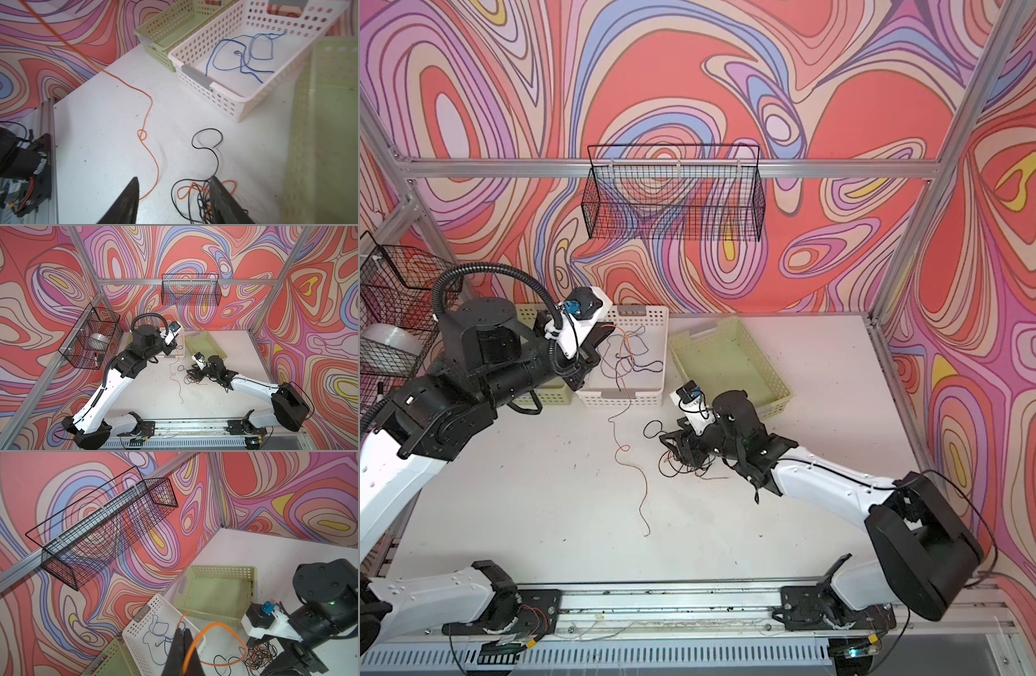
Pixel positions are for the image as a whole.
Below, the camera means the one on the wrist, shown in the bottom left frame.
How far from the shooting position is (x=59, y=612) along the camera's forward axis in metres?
0.475

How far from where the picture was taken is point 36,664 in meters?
0.470

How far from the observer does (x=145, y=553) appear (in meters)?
0.625

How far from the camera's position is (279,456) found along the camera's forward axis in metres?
0.503

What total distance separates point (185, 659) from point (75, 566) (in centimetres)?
54.1

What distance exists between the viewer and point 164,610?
2.074 feet

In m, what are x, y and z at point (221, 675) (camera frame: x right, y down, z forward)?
(0.131, 0.319, 0.410)

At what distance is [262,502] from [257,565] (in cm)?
31.0

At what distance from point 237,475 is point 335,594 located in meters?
0.673

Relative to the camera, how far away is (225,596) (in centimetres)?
56.2

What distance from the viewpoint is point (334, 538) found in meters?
0.556

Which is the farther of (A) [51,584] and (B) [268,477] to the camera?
(B) [268,477]

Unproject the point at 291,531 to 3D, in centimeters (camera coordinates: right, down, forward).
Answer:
(57.2, -15.5, 65.9)

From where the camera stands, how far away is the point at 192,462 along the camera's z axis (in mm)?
641

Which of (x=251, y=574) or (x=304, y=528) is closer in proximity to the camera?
(x=251, y=574)

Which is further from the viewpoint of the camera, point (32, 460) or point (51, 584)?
point (51, 584)

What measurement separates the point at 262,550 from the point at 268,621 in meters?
0.521
